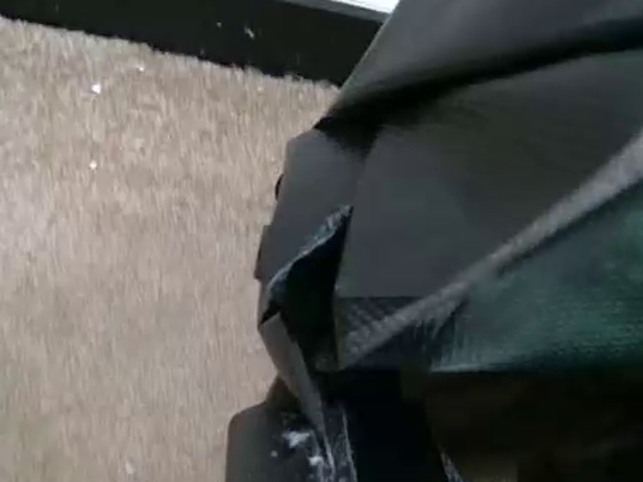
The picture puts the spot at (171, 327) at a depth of 415 millimeters.
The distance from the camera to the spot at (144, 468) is 365 millimeters.
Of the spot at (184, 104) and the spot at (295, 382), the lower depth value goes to the spot at (295, 382).
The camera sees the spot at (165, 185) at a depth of 473 millimeters.
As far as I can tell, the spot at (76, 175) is 459 millimeters from the camera.
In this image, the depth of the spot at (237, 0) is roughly 525 millimeters.
